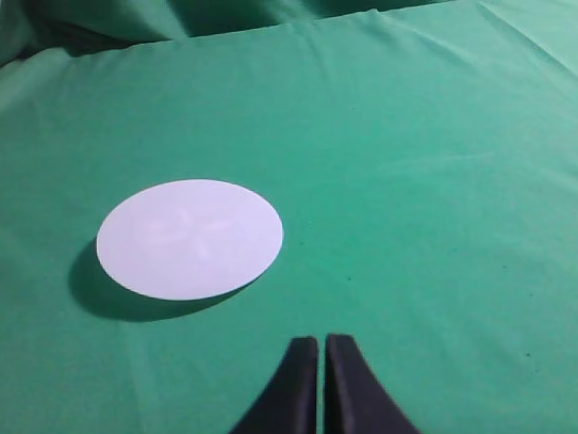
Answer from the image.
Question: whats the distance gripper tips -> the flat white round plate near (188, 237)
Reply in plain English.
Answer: The gap between the jaw tips and the flat white round plate near (188, 237) is about 0.24 m.

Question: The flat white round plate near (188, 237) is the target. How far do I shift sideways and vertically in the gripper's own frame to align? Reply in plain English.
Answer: The alignment correction needed for the flat white round plate near (188, 237) in gripper coordinates is 0.09 m left and 0.05 m down.

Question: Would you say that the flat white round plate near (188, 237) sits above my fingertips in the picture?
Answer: Yes.

